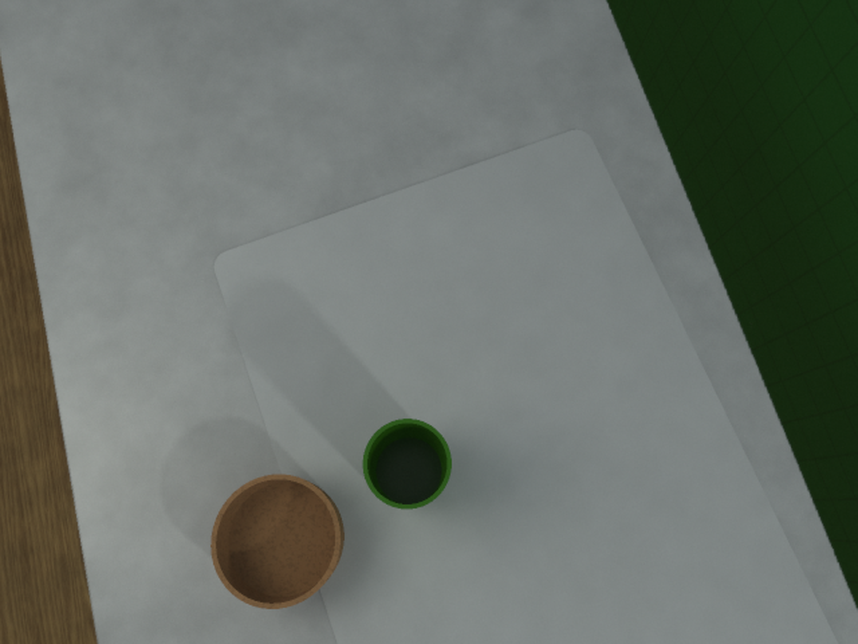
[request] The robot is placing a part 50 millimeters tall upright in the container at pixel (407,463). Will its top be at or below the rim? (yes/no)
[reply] yes
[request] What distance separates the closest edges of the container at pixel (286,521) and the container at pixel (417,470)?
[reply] 31 millimeters
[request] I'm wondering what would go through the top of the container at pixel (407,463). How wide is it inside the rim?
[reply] 52 millimeters
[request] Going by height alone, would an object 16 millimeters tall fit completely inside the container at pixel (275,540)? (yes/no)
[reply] yes
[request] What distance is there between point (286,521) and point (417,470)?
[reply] 106 millimeters
